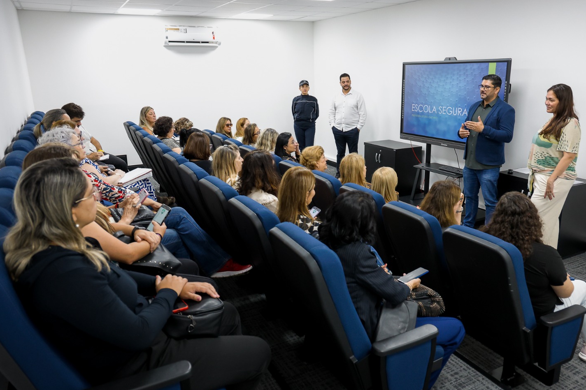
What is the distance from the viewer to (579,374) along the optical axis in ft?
7.56

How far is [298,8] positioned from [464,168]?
394 centimetres

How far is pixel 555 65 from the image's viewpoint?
429 centimetres

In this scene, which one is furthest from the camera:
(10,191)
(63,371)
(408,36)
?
(408,36)

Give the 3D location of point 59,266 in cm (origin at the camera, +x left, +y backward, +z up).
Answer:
(68, -125, -21)

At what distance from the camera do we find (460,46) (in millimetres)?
5431

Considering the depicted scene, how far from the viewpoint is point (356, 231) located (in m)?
1.80

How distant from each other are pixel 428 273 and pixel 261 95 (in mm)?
6965

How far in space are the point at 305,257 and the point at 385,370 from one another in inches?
22.2

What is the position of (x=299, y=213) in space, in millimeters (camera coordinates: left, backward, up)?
(-41, -2433, -109)

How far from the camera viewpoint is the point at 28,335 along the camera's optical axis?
1.19 meters

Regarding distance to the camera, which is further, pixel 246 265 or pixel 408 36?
pixel 408 36

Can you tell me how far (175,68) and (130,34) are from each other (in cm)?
92

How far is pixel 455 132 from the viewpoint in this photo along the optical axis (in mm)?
5225

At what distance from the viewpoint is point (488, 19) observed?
5013 mm

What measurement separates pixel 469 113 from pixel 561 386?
9.91 feet

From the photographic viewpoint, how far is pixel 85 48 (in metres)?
7.31

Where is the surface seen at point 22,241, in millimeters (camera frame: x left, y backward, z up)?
(788, -1260, -135)

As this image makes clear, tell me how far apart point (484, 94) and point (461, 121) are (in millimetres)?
889

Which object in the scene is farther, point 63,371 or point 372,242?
point 372,242

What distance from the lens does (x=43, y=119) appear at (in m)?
4.47

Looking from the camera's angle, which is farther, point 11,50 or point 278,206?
point 11,50

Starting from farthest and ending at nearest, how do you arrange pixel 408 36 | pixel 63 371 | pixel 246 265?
pixel 408 36, pixel 246 265, pixel 63 371
